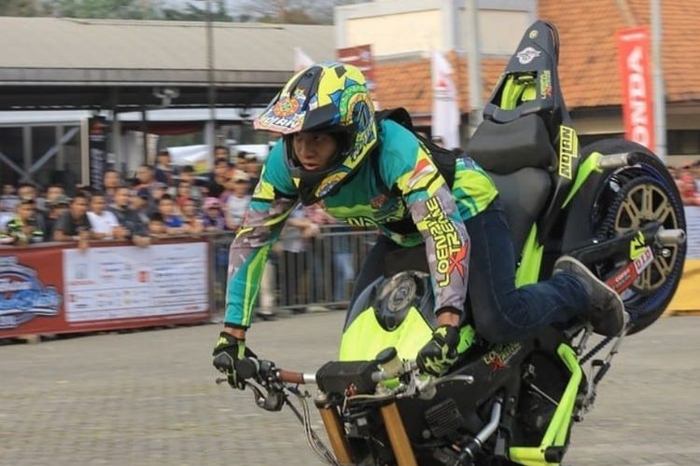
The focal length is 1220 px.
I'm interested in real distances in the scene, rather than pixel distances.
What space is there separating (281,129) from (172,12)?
52387mm

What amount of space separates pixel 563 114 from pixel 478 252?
50.6 inches

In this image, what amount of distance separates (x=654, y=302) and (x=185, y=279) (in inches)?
361

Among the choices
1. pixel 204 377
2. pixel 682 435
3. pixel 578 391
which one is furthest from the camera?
pixel 204 377

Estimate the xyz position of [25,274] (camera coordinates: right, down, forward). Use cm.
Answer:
(-356, 46, 1336)

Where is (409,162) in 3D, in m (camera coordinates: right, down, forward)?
(0.23, -0.27, 4.64)

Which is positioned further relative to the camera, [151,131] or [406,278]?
[151,131]

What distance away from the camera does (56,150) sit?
27.7 meters

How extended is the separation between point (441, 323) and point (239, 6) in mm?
56877

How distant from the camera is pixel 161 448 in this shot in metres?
7.45

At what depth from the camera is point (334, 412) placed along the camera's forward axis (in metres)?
4.62

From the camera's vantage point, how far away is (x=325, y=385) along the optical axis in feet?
14.8

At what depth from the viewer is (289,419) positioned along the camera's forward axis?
8344 millimetres

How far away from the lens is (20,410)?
9117 mm

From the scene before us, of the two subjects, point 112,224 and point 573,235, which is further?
point 112,224

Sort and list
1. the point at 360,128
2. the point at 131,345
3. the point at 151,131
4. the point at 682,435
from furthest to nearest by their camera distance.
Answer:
the point at 151,131
the point at 131,345
the point at 682,435
the point at 360,128

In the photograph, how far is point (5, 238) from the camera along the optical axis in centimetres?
1348

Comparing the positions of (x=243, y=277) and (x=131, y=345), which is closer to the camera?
(x=243, y=277)

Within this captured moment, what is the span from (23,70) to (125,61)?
3637mm

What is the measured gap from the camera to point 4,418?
8742 mm

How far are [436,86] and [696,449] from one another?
950 centimetres

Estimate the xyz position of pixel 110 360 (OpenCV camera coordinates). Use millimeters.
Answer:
(-2345, 1248, 11930)

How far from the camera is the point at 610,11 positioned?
2661cm
